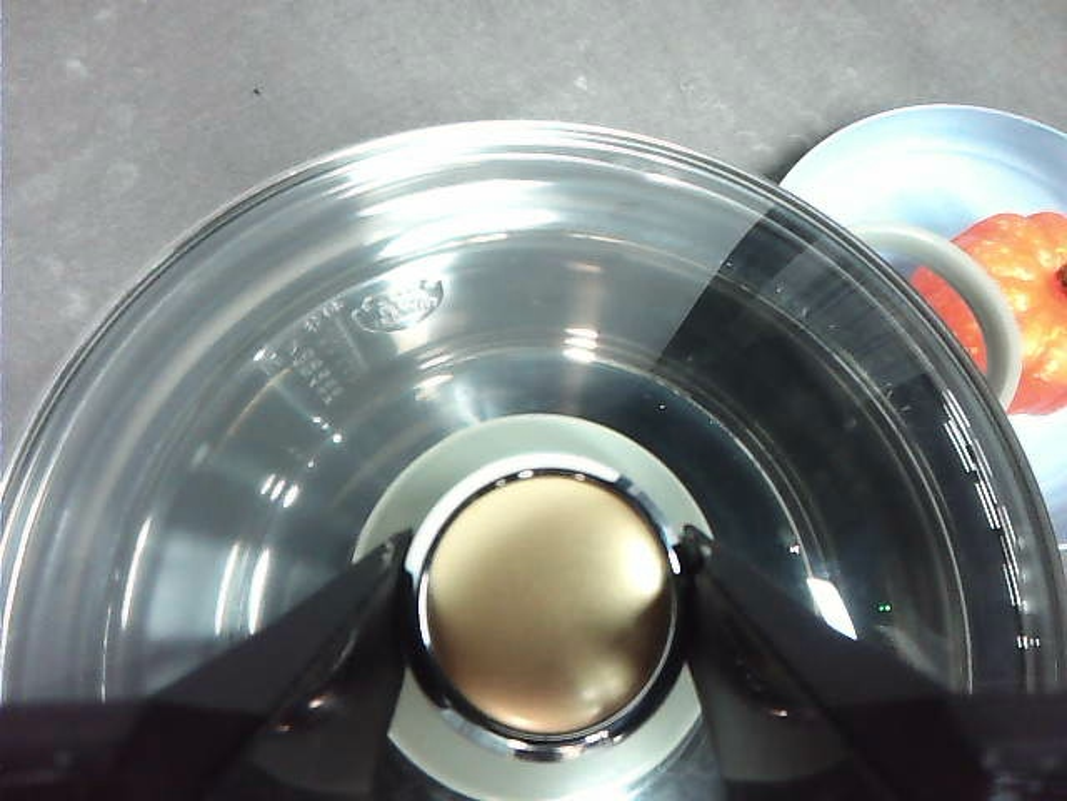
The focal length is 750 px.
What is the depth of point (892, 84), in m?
0.39
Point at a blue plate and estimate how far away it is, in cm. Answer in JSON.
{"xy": [939, 167], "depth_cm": 36.5}
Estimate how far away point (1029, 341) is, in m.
0.28
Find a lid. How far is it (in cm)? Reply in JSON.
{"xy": [430, 287], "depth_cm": 18.6}
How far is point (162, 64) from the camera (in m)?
0.38
